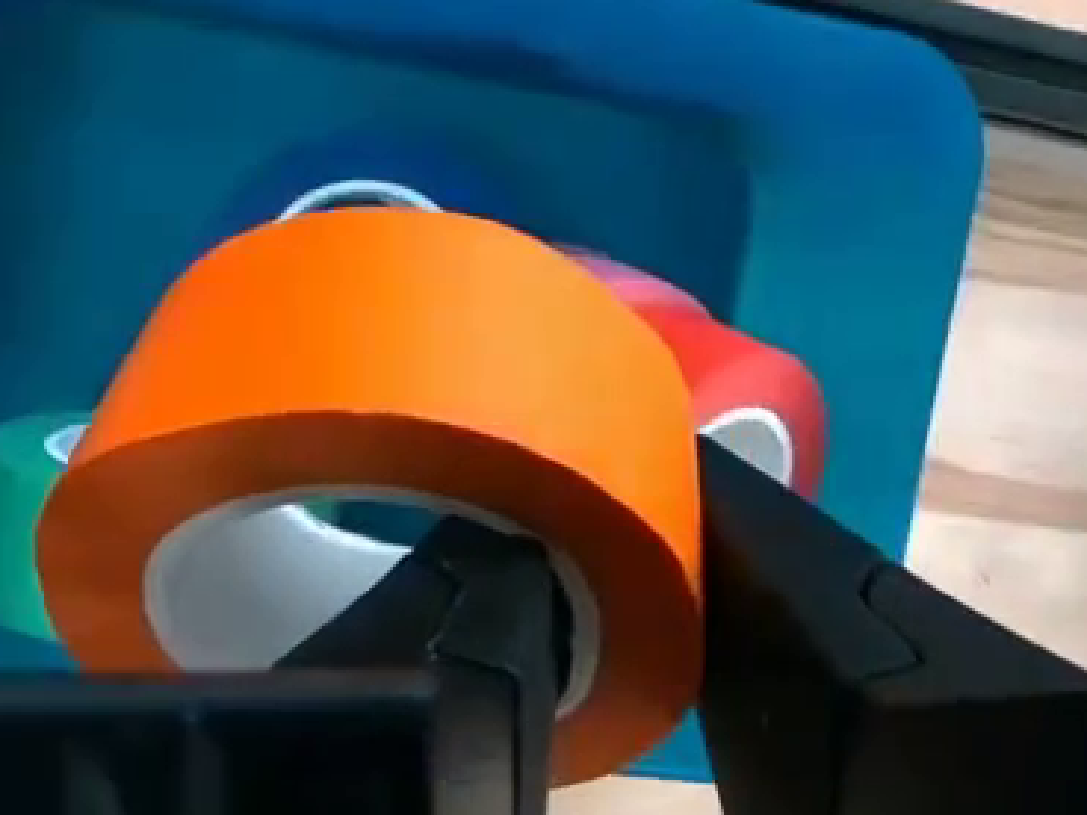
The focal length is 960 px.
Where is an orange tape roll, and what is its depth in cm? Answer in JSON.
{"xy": [388, 358], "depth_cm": 7.3}
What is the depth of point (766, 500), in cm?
8.6
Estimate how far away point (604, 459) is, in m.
0.074
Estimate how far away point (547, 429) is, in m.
0.073
